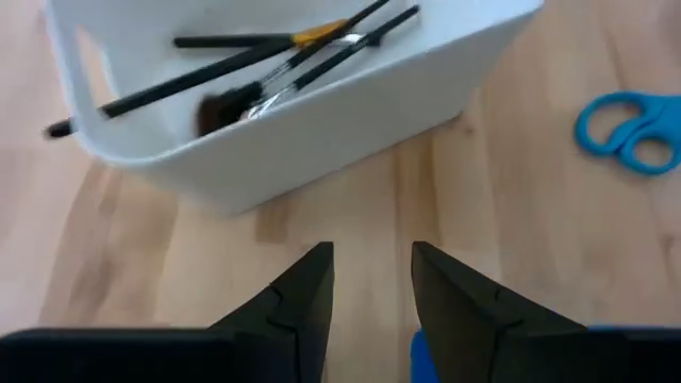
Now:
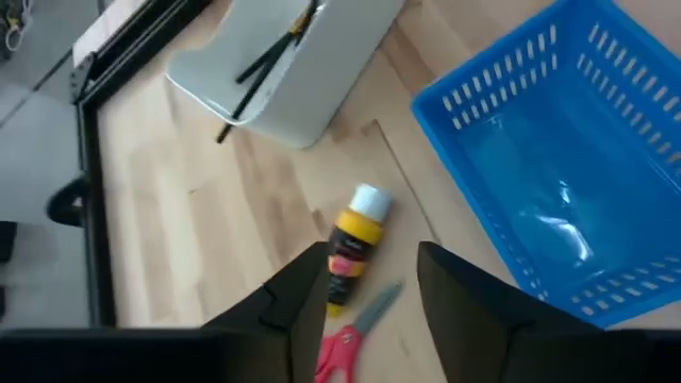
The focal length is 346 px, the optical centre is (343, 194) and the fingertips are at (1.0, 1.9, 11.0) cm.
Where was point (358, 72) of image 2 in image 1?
[347, 162]
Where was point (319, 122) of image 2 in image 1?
[257, 195]
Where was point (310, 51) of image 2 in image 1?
[309, 115]
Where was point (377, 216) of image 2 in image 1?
out of view
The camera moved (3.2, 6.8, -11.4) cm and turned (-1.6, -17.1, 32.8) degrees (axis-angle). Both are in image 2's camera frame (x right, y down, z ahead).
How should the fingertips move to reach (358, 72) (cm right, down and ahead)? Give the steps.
In image 1: (347, 162)
Lens distortion: small
Corrected for the turn = (347, 162) rotated by (1.6, 17.1, -32.8) degrees = (426, 125)
Parallax in x = 426 - 358 = 68 px
Pixels from centre = 426 - 343 = 83 px
Depth = (focal length * move right - pixels from centre * move ahead) / parallax = (346 * 3.2 - 83 * (-11.4)) / 68 = (1107.2 - (-946.2)) / 68 = 2053.4 / 68 = 30.2 cm
Right of the camera = (x - centre x) * depth / focal length = (358 - 343) * 30.2 / 346 = 1.3 cm
Down from the camera = (y - centre y) * depth / focal length = (72 - 194) * 30.2 / 346 = -10.6 cm
Offset = (right, down, depth) - fingertips = (1.3, -10.6, 30.2) - (1.0, 1.9, 11.0) = (0.3, -12.5, 19.2) cm
Would the fingertips close on that exact spot? no
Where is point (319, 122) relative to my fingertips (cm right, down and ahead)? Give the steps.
In image 1: (257, 195)
Lens distortion: small
Corrected for the turn = (257, 195) rotated by (1.6, 17.1, -32.8) degrees = (368, 203)
Parallax in y = 203 - 122 = 81 px
Pixels from centre = 203 - 194 = 9 px
Depth = (focal length * move down - pixels from centre * move ahead) / parallax = (346 * 6.8 - 9 * (-11.4)) / 81 = (2352.8 - (-102.6)) / 81 = 2455.4 / 81 = 30.3 cm
Right of the camera = (x - centre x) * depth / focal length = (319 - 343) * 30.3 / 346 = -2.1 cm
Down from the camera = (y - centre y) * depth / focal length = (122 - 194) * 30.3 / 346 = -6.3 cm
Offset = (right, down, depth) - fingertips = (-2.1, -6.3, 30.3) - (1.0, 1.9, 11.0) = (-3.1, -8.2, 19.3) cm
Would the fingertips close on that exact spot? no
